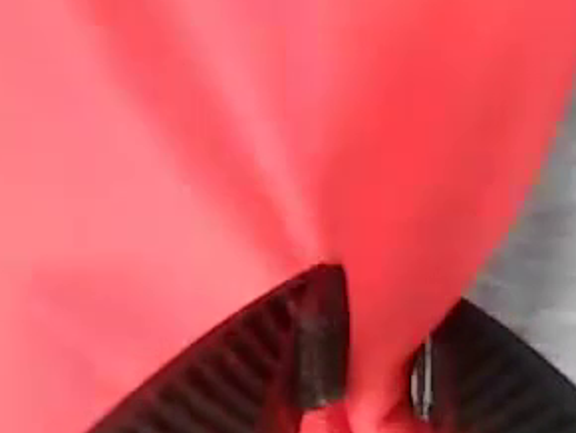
How far from the camera would you say the red shirt near (x=177, y=34) is?
Answer:
13.0 cm
Find the distance between the spot at pixel (x=443, y=324) and the camera.
Answer:
12.5 cm
What's the depth of the spot at pixel (x=483, y=380) in this frame?
Answer:
10.9 cm
distance from camera to the spot at pixel (x=277, y=8)?
Answer:
12.4 cm
